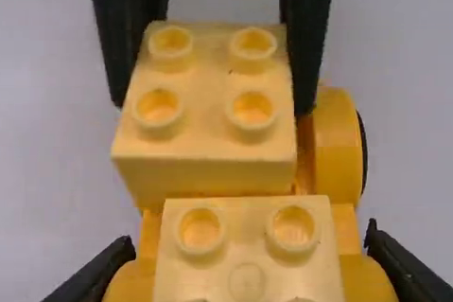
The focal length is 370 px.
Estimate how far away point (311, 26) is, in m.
0.07
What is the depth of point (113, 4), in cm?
7.1
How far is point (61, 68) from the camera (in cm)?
15.1
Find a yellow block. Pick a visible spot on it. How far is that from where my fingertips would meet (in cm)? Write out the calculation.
Where the fingertips would meet: at (251, 254), depth ≈ 9.5 cm
Yellow block: at (206, 128), depth ≈ 6.9 cm
Forward = object depth - fingertip depth = 6.9 - 9.5 = -2.6 cm
Right of the fingertips ≈ -0.8 cm
Down from the fingertips ≈ -3.3 cm
Straight-line distance = sqrt(forward^2 + right^2 + down^2) = sqrt((-2.6)^2 + (-0.8)^2 + (-3.3)^2) = 4.3 cm
